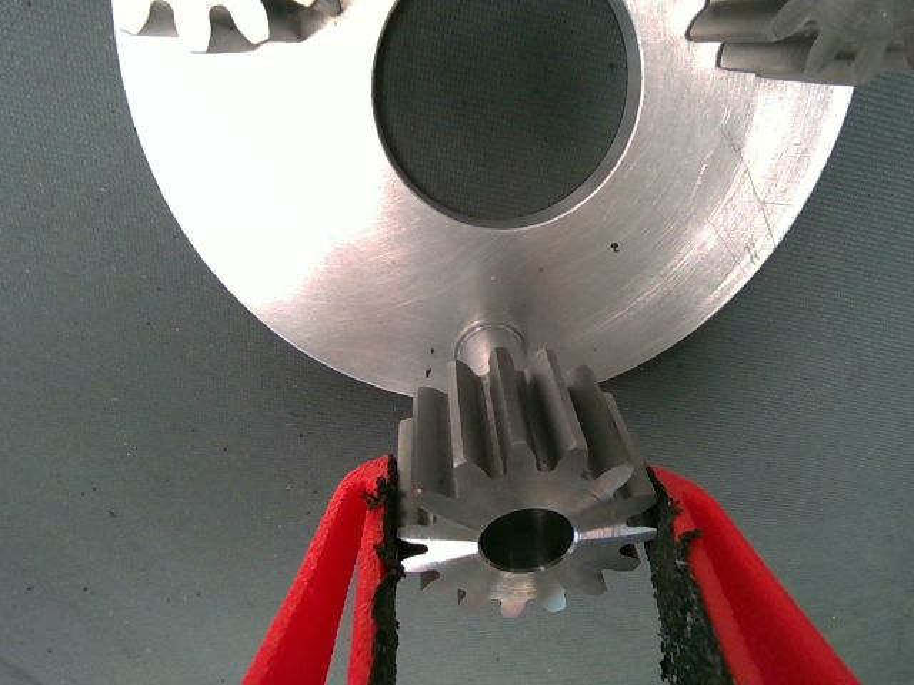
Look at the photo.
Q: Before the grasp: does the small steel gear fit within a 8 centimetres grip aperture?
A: yes
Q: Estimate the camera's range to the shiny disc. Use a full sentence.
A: The shiny disc is at a depth of 10.9 centimetres.
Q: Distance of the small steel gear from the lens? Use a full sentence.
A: The z-distance from the camera to the small steel gear is 8.0 centimetres.
